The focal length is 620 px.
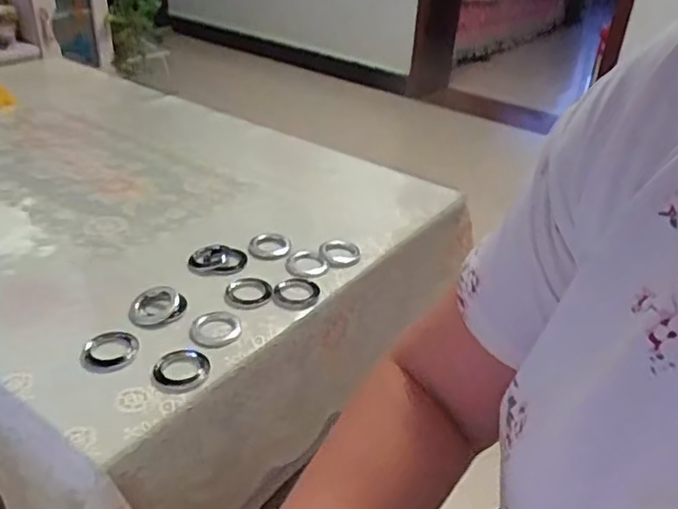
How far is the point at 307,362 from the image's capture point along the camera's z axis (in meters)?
0.859

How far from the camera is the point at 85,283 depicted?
0.881 meters

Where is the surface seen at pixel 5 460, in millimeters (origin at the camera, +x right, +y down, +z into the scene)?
(-452, 279, 844)

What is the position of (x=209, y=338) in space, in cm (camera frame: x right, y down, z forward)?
(-16.2, 10.4, 77.8)

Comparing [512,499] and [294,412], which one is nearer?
[512,499]

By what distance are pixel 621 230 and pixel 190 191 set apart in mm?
927

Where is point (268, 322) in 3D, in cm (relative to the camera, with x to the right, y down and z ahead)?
(-9.1, 8.8, 80.5)

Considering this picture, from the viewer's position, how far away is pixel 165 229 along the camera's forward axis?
3.356 feet

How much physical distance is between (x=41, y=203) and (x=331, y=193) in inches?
19.86

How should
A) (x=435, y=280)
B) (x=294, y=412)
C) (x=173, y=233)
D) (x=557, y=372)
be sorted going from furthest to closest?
(x=435, y=280) → (x=173, y=233) → (x=294, y=412) → (x=557, y=372)

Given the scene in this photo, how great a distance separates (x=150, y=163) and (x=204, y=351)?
1.905 feet

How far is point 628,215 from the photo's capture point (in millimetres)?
262

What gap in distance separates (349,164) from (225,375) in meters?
0.572

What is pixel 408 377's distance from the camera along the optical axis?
0.392 meters

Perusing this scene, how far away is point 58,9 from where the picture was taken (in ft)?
7.250

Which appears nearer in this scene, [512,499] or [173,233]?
[512,499]

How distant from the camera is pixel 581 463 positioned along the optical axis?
0.269 metres

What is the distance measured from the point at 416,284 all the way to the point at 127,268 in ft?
1.564

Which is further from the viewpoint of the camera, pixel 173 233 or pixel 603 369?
pixel 173 233

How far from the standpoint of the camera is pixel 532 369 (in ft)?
1.024

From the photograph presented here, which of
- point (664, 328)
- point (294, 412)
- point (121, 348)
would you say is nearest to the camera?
point (664, 328)

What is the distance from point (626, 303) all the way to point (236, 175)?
0.925 meters

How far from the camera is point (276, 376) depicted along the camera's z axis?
807 millimetres
